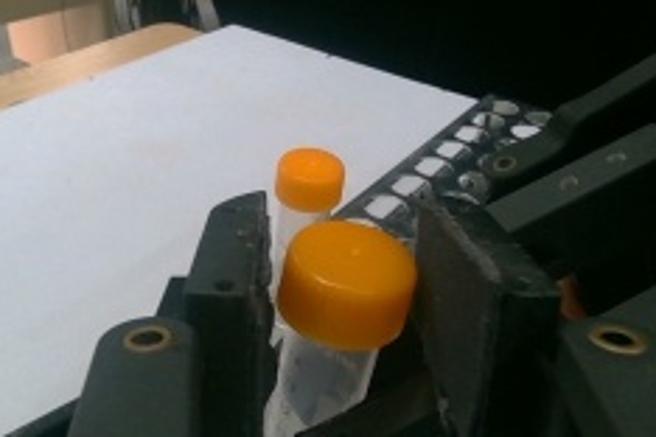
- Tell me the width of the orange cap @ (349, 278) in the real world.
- Maybe 2.1 centimetres.
